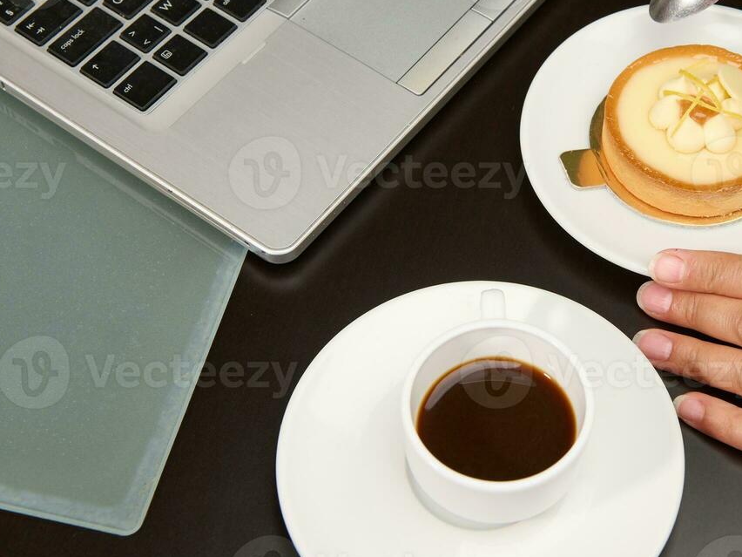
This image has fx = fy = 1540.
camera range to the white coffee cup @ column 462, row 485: 53 cm.
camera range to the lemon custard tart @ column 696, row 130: 63 cm.
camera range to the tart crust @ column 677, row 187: 62 cm.
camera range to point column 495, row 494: 53 cm.
